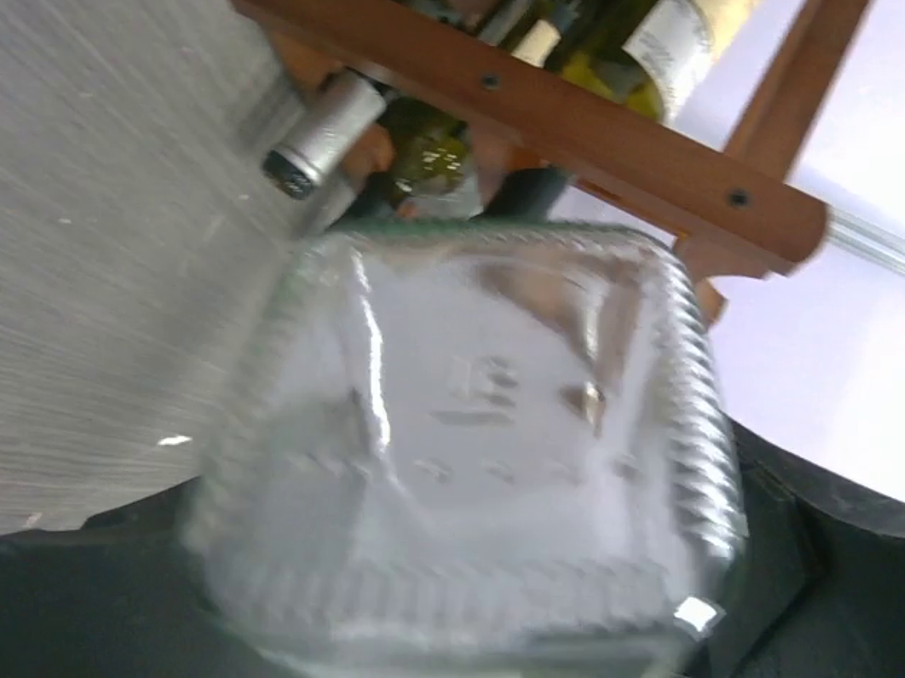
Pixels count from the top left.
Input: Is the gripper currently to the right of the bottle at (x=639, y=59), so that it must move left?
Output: No
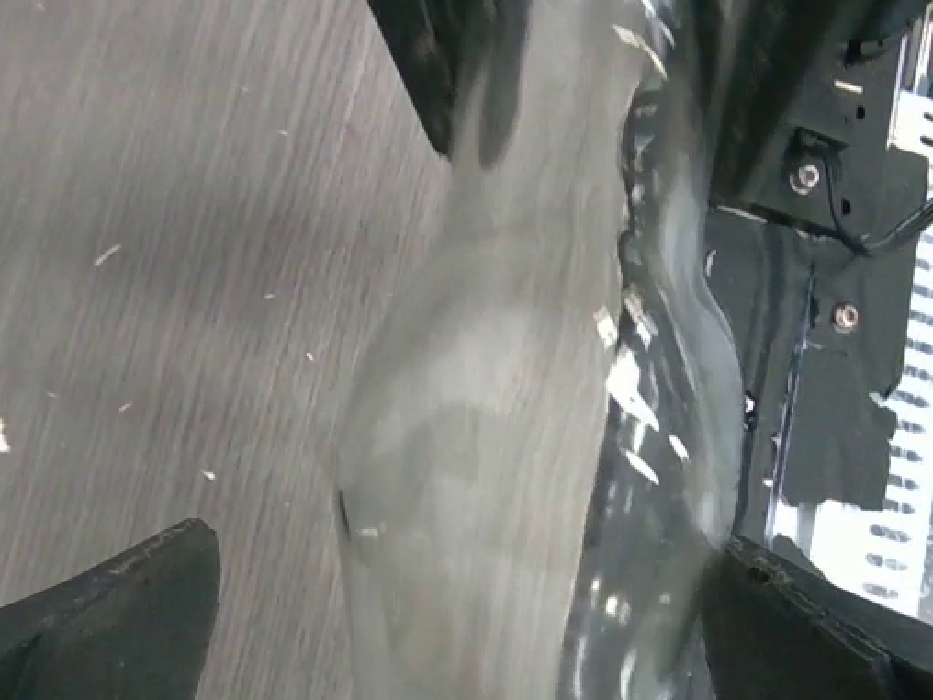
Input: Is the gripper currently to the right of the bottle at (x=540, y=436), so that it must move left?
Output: No
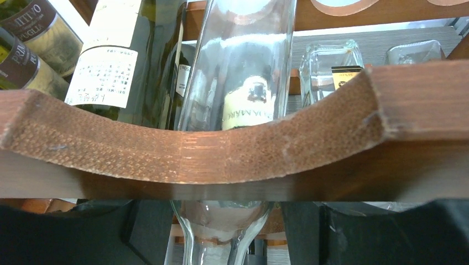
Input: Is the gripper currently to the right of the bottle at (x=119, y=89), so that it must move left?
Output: Yes
